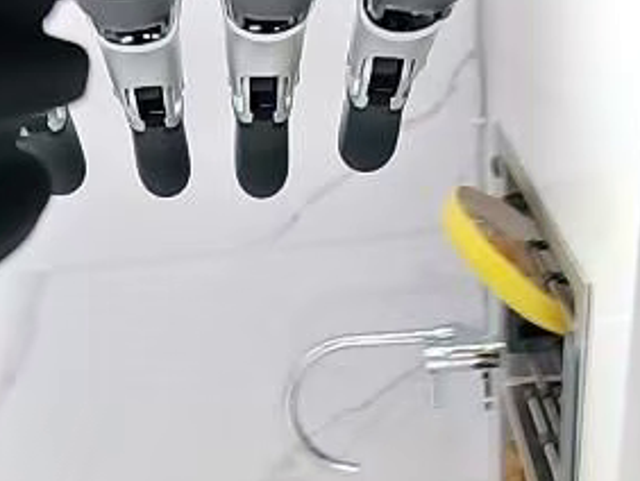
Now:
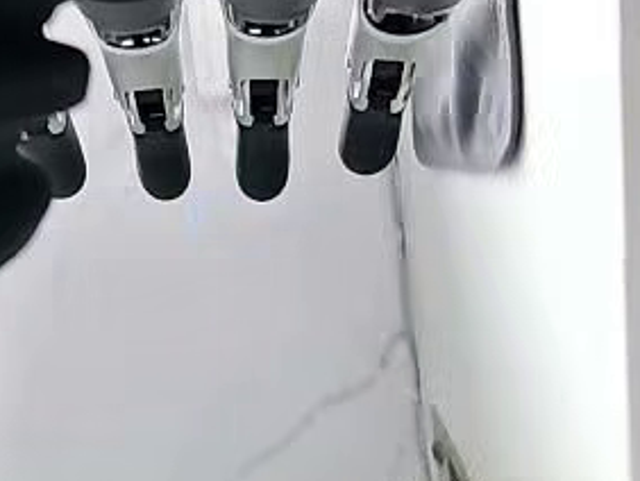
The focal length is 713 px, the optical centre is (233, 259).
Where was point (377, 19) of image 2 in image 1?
on the gripper
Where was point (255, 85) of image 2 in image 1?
on the gripper
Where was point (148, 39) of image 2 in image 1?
on the gripper
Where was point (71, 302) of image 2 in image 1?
hidden
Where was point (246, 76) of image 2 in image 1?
on the gripper
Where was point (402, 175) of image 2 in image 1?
out of view
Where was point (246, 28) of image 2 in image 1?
on the gripper
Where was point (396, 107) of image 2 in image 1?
on the gripper
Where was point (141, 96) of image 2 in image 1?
on the gripper
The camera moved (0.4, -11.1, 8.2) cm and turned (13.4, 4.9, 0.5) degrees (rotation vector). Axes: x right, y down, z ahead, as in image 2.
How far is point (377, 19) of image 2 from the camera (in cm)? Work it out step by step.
Same point in image 1: it moves with the camera, so can't triangulate
Estimated depth ≈ 14.8 cm
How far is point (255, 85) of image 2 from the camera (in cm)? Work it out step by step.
Same point in image 1: it moves with the camera, so can't triangulate
Estimated depth ≈ 16.5 cm
